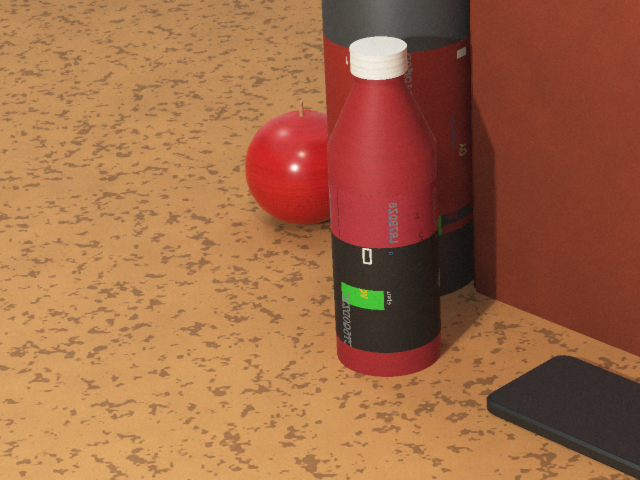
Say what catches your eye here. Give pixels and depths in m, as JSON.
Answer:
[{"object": "bottle", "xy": [384, 219], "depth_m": 1.065}]

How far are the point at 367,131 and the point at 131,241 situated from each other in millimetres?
275

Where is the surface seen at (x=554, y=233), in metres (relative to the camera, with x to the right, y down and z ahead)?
(0.131, -0.004, 1.129)

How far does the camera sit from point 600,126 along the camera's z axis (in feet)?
3.533

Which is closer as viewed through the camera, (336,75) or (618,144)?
(618,144)

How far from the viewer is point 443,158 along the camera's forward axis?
1.154 meters

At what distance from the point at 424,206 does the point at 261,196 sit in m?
0.215

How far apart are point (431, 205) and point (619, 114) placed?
0.110 m

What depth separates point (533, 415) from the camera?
104.6 centimetres

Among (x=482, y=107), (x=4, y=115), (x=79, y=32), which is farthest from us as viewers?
(x=79, y=32)

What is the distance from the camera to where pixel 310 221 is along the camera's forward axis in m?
1.272

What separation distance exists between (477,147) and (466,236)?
0.207 ft

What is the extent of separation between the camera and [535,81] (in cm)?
110.1

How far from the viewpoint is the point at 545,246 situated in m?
1.138

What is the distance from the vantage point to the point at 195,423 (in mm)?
1070

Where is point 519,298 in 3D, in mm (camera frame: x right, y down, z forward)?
(116, 34, 1168)

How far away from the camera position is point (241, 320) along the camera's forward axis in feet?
3.853

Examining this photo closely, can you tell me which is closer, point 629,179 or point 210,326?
point 629,179
